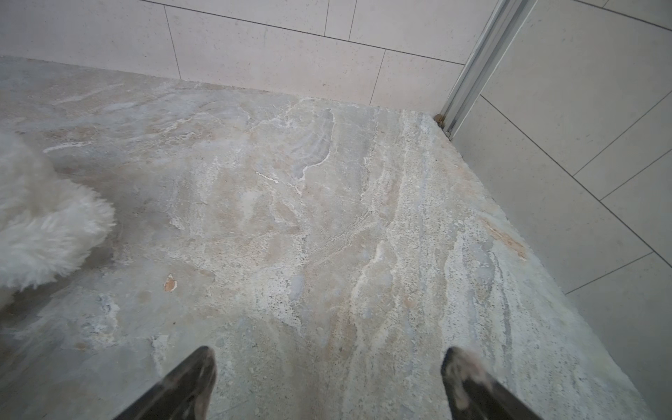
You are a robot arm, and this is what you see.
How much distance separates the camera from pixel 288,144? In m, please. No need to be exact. 0.29 m
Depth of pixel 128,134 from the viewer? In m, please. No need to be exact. 0.25 m
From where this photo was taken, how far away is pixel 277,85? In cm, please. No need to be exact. 39 cm
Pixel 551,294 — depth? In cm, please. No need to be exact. 22 cm
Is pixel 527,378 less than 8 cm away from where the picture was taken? no
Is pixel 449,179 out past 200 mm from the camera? yes
